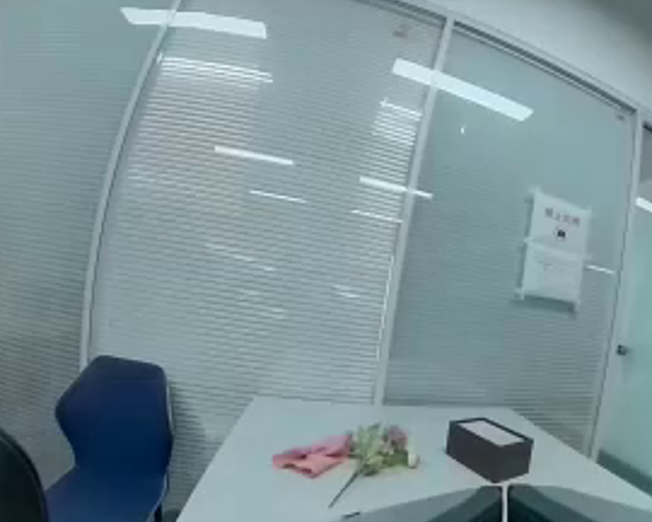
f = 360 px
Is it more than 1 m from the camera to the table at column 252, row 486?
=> Nope
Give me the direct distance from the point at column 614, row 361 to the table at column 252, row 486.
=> 1.63 m
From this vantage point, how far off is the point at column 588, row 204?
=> 1.38 m
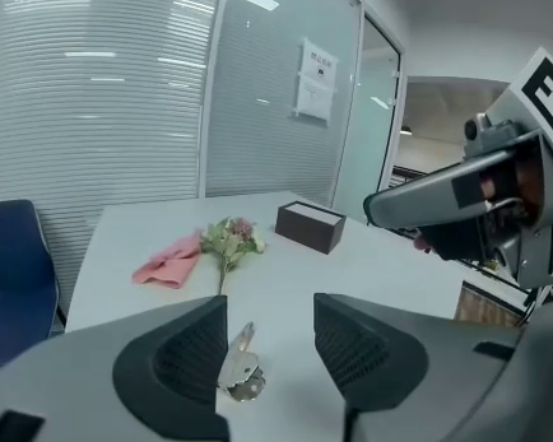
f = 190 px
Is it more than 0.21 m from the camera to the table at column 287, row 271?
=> Yep
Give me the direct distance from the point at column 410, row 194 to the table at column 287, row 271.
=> 0.40 m
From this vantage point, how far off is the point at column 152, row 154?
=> 0.70 m
